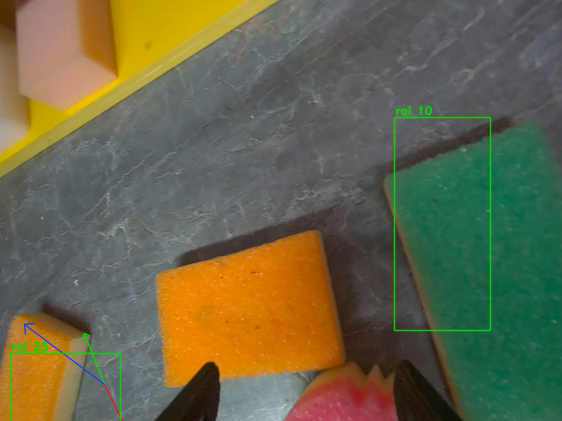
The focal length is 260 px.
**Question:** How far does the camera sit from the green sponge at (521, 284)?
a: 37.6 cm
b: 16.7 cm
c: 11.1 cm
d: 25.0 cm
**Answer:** c

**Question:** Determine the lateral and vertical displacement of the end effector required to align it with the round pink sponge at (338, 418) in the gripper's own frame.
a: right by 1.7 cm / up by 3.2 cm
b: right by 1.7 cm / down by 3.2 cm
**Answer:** b

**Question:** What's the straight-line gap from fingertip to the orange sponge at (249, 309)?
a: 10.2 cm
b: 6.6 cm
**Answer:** b

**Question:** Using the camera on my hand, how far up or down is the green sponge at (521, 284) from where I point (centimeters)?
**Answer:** Up by 1.7 cm

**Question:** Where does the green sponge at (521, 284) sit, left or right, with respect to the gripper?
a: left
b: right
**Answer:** b

